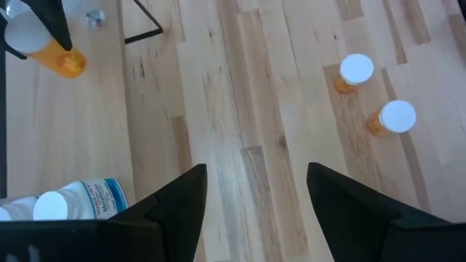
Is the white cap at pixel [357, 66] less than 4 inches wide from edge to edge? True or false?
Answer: True.
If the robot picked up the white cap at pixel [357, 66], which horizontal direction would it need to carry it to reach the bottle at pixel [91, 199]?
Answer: Left.
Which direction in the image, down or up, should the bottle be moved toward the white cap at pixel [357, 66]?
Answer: Up.
